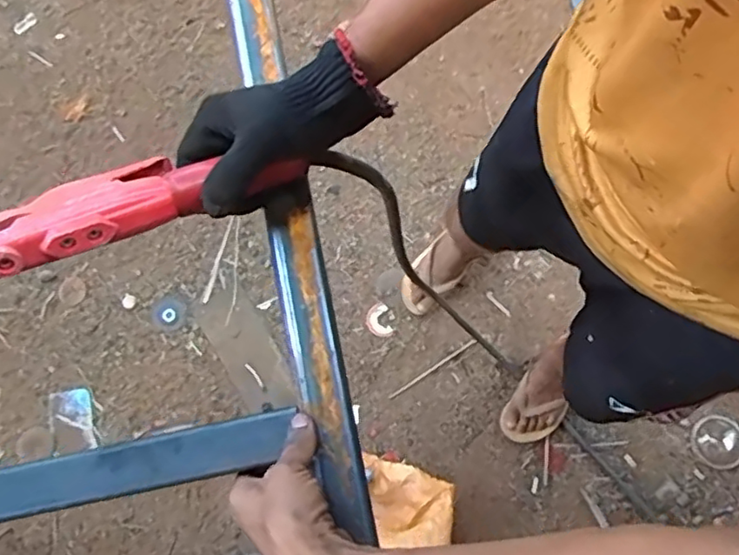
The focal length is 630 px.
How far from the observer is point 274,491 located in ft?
1.347

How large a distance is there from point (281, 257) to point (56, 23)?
1.403 m

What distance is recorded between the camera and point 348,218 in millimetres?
1427

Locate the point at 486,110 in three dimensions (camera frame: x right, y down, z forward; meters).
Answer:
(0.278, -0.396, 1.486)

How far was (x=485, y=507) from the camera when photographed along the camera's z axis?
4.155ft

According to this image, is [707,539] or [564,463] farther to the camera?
[564,463]

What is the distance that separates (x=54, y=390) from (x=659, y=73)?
1376mm

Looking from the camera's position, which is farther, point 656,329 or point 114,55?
point 114,55

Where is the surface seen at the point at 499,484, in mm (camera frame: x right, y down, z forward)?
(265, 421, 1274)

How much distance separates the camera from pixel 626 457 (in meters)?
1.280

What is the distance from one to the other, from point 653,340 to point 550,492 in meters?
0.795

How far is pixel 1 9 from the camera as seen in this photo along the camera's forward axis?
1.564m

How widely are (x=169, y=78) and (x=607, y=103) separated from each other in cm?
135.5

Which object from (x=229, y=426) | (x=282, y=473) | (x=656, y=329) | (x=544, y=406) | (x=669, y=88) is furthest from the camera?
(x=544, y=406)

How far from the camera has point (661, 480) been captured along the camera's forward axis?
1.262 meters

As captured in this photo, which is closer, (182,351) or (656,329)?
(656,329)

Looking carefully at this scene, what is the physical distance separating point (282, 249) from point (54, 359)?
1.074m

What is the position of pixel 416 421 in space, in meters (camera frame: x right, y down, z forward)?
(0.098, 0.303, 1.315)

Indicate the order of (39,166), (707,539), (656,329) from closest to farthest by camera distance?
(707,539) < (656,329) < (39,166)

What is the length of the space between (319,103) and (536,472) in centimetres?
105.0

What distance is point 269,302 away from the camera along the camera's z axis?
4.553ft

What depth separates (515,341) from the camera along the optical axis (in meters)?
1.357

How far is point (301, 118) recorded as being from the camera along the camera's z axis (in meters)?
0.443
